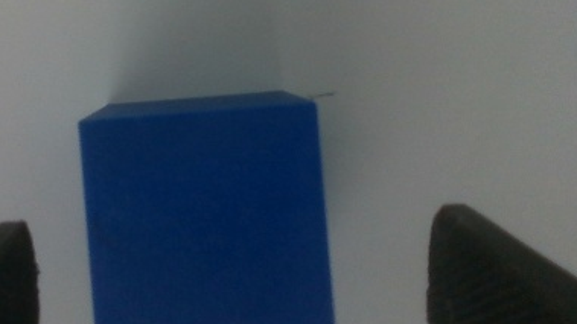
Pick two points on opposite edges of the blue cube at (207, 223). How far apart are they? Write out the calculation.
Actual span ≈ 4.7 cm
Edges: (89, 233), (325, 215)
Span in pixels = √((325 − 89)² + (233 − 215)²) = 237 px
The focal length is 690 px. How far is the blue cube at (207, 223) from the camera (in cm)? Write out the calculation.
Depth = focal length × actual span ÷ span in pixels = 690 × 4.7 ÷ 237 = 13.7 cm
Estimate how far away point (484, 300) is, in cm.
9.8
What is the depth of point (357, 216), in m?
0.189
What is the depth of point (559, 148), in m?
0.191
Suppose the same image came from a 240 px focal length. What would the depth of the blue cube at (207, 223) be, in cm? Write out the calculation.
Depth = focal length × actual span ÷ span in pixels = 240 × 4.7 ÷ 237 = 4.8 cm
